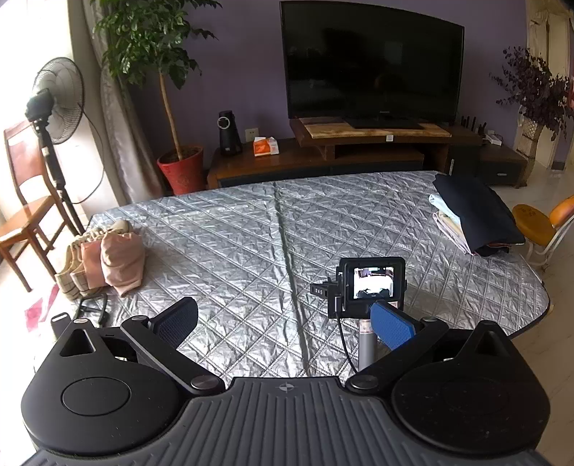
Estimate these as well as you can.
how far away is the spot at pixel <263, 151> from the camera in this shot

1183 mm.

Depth ordering question: the spot at pixel <220, 281> in front of the stand seen at <367, 347> relative to the camera? (yes/no)

No.

Range to the quilted silver cover seen at <251, 233>?

606 mm.

Q: distance between the spot at pixel <329, 186> and the spot at pixel <456, 74>?

998 mm.

